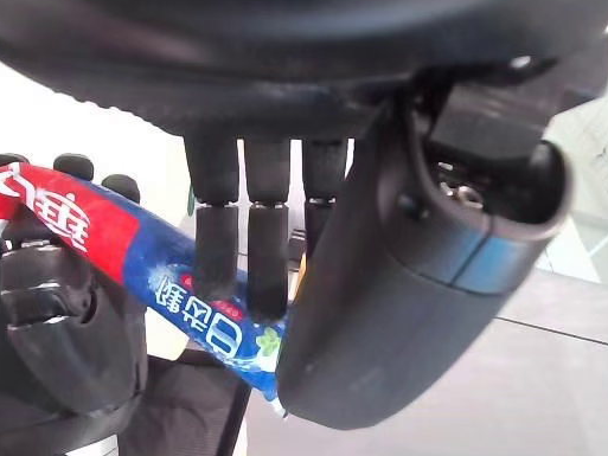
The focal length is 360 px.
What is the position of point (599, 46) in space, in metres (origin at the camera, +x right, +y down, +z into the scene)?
(0.042, -0.026, 0.048)

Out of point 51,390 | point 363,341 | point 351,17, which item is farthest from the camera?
point 51,390

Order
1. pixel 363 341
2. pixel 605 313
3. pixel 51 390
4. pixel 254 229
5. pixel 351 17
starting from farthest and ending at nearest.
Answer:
1. pixel 605 313
2. pixel 51 390
3. pixel 254 229
4. pixel 363 341
5. pixel 351 17

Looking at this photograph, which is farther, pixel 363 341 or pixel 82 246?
pixel 82 246

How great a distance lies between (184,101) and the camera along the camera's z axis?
0.198 ft

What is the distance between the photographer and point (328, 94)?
57mm

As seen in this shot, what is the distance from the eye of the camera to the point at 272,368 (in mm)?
145

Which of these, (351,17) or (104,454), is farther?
(104,454)

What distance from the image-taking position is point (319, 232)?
5.23 inches

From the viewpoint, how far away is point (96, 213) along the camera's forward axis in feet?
0.517

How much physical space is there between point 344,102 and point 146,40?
0.030 meters

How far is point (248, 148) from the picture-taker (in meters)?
0.119

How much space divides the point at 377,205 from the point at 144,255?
125 mm

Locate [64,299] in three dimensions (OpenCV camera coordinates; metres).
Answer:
(-0.105, 0.031, 0.159)

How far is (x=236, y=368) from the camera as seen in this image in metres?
0.148

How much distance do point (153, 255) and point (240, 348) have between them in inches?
2.11

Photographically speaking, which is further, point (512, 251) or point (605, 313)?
point (605, 313)

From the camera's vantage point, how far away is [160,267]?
15.1 cm

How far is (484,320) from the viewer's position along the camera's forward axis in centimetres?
6.3

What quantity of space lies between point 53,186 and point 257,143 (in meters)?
0.108

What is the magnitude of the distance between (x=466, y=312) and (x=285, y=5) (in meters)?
0.054

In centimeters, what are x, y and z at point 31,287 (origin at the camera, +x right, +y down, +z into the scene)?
(-11.7, 2.6, 15.7)

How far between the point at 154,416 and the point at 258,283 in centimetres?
86.6
